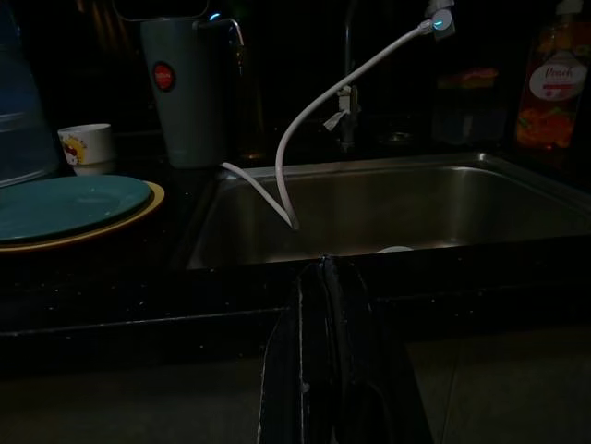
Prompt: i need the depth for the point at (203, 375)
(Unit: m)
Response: 0.308

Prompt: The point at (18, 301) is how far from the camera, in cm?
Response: 29.1

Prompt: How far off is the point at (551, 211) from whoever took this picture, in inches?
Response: 19.9

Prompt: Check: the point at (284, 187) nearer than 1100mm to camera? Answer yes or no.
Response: yes

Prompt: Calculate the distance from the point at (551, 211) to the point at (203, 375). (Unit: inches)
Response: 19.4

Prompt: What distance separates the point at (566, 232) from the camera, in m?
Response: 0.481

